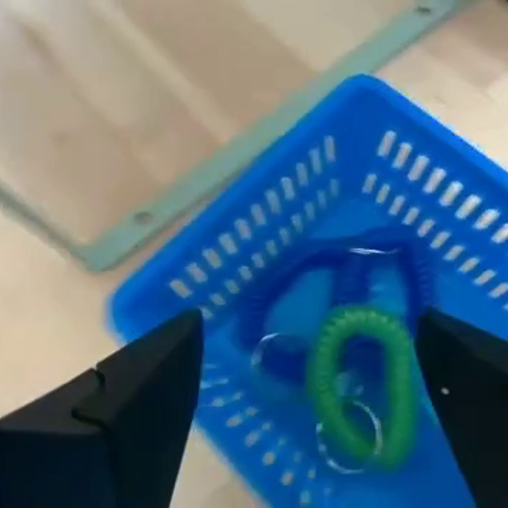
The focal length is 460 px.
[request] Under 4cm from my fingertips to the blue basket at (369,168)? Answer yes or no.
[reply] no
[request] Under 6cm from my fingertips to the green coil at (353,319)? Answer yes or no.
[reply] yes
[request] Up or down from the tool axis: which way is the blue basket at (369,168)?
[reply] up
